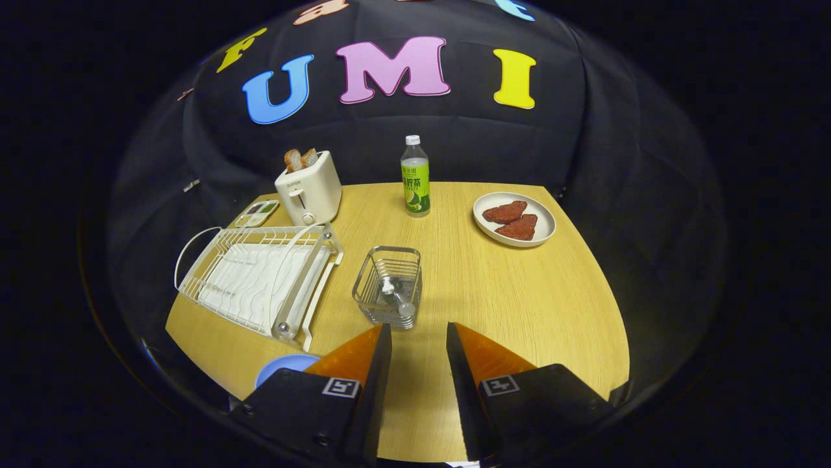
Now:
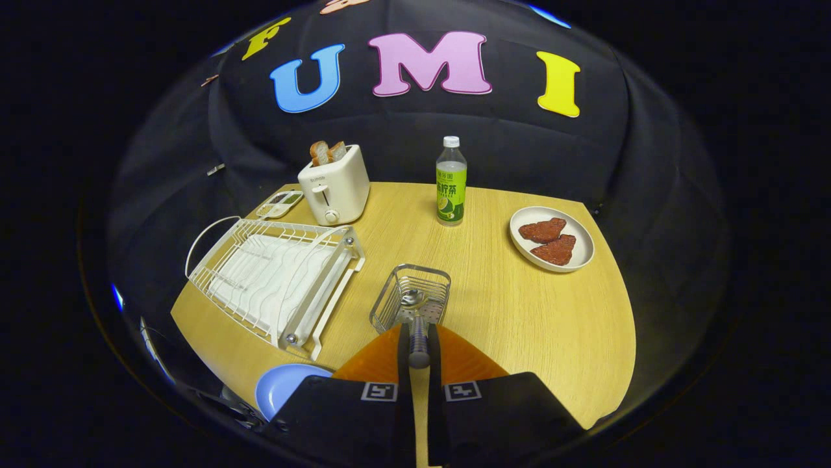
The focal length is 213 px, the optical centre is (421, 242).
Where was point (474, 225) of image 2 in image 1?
[441, 214]
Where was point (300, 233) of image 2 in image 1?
[280, 235]
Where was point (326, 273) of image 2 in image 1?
[307, 268]
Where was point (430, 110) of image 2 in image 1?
[394, 113]
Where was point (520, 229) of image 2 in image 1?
[484, 213]
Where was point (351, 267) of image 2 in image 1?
[331, 261]
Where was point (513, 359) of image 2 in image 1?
[493, 329]
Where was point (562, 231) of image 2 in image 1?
[524, 212]
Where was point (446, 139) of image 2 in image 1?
[408, 138]
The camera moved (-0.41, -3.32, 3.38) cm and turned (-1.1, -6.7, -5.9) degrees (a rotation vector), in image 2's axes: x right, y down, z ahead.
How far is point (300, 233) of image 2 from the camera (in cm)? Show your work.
In image 1: (280, 235)
Lens distortion: too large to triangulate
Depth ≈ 45.3 cm
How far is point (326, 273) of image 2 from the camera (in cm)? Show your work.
In image 1: (307, 268)
Lens distortion: too large to triangulate
Depth ≈ 28.4 cm
